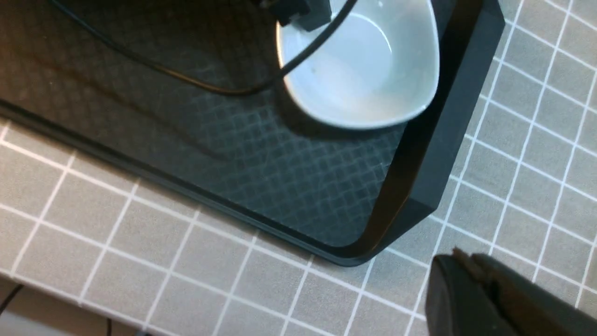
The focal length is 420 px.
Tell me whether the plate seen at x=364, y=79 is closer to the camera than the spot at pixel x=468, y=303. Nope
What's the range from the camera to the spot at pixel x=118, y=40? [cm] It's 31.9 cm away.
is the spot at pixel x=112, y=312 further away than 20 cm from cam Yep
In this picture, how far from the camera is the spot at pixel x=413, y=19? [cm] 35.6 cm.
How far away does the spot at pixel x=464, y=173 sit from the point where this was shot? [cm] Estimated at 37.8 cm.
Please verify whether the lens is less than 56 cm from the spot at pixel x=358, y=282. Yep
